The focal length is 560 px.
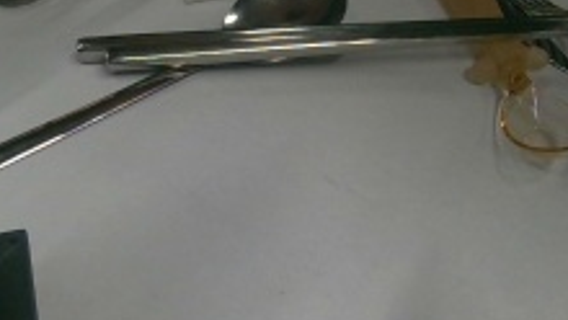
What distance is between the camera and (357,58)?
0.716 feet

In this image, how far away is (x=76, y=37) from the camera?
20.1 centimetres

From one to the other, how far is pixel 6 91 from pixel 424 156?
137mm

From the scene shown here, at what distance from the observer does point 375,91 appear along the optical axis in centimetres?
20.6

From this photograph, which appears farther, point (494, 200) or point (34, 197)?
point (494, 200)

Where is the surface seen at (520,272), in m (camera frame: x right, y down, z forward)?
(0.068, 0.032, 0.162)

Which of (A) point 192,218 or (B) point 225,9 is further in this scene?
(B) point 225,9

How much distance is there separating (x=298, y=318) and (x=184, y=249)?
0.036m

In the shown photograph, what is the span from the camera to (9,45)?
193 mm

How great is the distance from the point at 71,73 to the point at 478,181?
5.48 inches

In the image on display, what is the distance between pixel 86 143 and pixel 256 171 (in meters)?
0.053

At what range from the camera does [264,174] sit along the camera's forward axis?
0.563ft

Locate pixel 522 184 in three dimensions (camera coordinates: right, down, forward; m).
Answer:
(0.078, 0.008, 0.186)

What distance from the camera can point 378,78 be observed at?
212 millimetres

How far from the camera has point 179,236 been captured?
0.497ft

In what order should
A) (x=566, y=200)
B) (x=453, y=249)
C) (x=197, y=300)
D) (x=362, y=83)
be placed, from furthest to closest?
(x=362, y=83)
(x=566, y=200)
(x=453, y=249)
(x=197, y=300)

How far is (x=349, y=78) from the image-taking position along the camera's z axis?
209 millimetres
